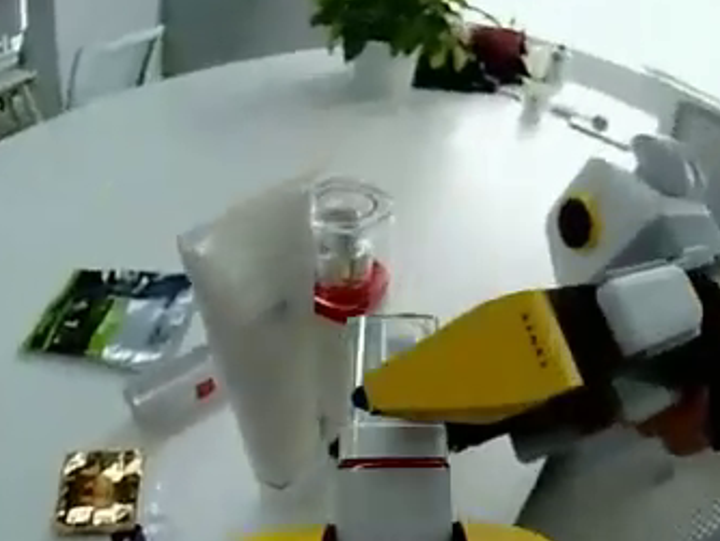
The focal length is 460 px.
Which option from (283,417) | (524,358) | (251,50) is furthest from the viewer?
(251,50)

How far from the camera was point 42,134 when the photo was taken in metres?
0.79

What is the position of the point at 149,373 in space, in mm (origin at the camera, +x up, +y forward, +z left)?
(-67, 281, 144)

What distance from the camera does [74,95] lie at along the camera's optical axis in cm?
92.5

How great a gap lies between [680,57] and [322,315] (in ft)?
7.49

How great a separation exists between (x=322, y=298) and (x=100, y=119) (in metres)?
0.90

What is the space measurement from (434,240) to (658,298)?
403 millimetres

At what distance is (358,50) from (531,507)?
86.4 centimetres

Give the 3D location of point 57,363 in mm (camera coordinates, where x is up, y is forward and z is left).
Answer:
(-68, 312, 252)

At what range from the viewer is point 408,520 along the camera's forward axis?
9.2cm

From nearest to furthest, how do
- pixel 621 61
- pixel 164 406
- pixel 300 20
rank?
pixel 164 406, pixel 621 61, pixel 300 20

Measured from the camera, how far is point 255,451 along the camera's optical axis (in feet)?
0.66

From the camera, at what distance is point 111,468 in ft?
0.80

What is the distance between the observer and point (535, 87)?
95.7cm

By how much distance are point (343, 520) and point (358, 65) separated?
952 millimetres

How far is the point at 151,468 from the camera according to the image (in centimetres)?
25.1

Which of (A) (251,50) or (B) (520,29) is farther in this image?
(A) (251,50)

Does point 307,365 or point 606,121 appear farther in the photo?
point 606,121

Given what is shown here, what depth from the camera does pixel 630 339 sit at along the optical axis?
8.0 cm

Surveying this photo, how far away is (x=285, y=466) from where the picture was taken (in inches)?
8.27

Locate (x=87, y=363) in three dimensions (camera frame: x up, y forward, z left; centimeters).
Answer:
(-6.8, 31.6, 22.1)

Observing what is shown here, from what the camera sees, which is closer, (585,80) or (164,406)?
(164,406)

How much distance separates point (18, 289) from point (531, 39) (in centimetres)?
158.7
